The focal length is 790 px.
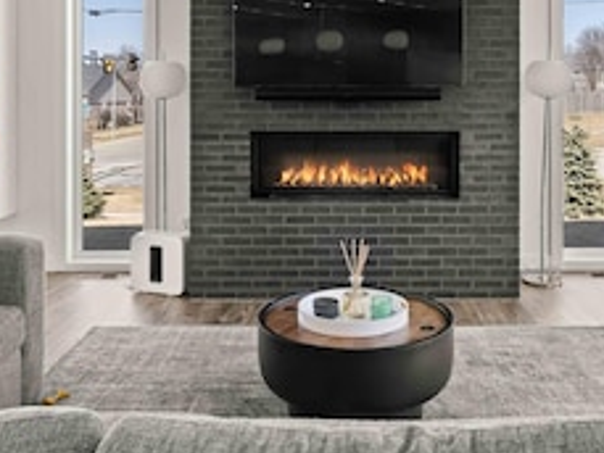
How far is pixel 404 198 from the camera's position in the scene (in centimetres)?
474

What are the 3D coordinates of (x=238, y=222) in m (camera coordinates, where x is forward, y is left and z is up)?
(4.80, 0.36, 0.04)

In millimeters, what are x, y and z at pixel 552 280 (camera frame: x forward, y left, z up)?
(4992, -1586, -324)

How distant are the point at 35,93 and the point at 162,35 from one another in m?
0.96

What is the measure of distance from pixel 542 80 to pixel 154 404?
3004mm

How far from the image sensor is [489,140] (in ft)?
15.3

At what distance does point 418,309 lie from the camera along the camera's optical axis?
308 cm

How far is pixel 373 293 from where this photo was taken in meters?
3.03

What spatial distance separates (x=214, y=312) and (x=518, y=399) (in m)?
1.91

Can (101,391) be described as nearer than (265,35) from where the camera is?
Yes

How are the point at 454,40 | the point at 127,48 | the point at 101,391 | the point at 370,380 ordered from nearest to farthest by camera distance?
the point at 370,380
the point at 101,391
the point at 454,40
the point at 127,48

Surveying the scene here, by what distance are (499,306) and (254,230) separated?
58.7 inches

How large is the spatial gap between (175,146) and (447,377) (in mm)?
3024

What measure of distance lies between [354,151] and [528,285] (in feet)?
4.52

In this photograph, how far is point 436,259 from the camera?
4.76 meters

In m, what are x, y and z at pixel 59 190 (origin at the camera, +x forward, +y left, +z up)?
(5.48, 1.61, 0.27)

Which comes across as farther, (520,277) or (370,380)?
(520,277)

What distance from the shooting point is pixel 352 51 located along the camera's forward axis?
179 inches

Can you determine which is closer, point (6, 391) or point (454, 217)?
point (6, 391)

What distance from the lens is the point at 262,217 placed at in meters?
4.79

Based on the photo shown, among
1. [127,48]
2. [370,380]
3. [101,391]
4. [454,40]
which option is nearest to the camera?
[370,380]

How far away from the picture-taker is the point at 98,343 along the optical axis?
12.8 ft

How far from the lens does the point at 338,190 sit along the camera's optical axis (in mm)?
4776
